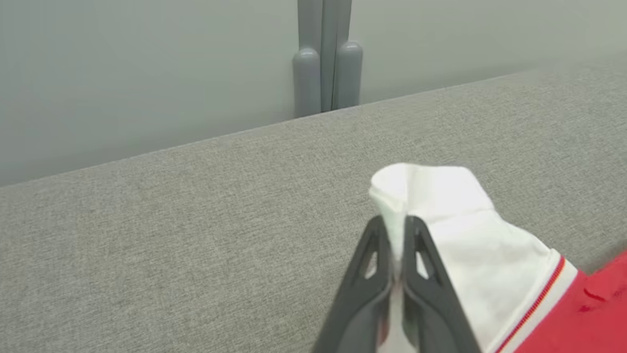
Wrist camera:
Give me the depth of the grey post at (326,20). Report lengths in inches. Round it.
22 inches.
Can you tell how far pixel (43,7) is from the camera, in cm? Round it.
44 centimetres.
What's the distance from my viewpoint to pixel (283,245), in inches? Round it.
9 inches.
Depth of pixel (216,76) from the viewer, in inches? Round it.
22 inches.
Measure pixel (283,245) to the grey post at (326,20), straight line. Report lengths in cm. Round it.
41 centimetres.
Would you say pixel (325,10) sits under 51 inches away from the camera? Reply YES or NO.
YES.
